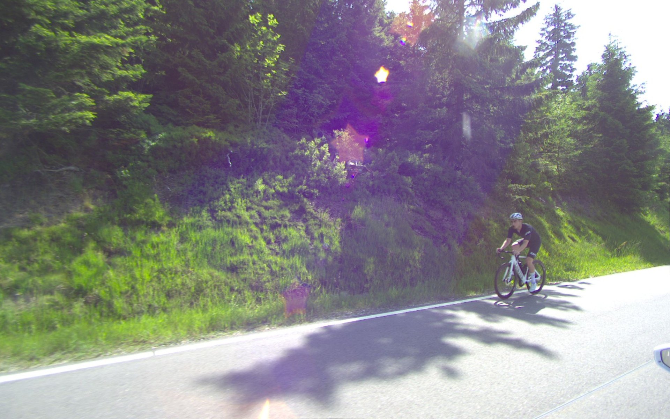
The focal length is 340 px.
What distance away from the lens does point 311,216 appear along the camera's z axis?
8946 mm

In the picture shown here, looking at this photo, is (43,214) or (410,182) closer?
(43,214)

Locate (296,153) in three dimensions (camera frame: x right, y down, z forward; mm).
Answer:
(-1236, -1678, 10224)

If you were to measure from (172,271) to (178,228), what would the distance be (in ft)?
3.76

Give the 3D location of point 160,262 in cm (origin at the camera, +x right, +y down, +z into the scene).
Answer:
(-330, 91, 640)

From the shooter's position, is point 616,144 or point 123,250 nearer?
point 123,250

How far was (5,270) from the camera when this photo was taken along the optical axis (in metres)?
5.34

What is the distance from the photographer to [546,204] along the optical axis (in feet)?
52.5

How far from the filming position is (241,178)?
892cm

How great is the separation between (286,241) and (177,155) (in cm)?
345

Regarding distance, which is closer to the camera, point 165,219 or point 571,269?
point 165,219

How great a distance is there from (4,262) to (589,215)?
71.4 feet

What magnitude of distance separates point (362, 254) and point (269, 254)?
90.5 inches

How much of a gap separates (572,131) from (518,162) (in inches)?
318

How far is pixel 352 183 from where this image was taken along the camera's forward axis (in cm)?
1036

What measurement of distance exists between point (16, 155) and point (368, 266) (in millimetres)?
7582

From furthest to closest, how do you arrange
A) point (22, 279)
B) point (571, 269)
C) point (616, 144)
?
1. point (616, 144)
2. point (571, 269)
3. point (22, 279)

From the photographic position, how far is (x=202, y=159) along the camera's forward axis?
28.9ft

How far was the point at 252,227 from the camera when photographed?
7939 mm

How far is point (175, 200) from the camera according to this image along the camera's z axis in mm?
7709

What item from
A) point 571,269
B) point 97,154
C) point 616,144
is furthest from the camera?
point 616,144

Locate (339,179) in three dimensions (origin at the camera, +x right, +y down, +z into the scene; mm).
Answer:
(53, -946, 10306)

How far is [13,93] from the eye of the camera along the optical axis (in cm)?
575
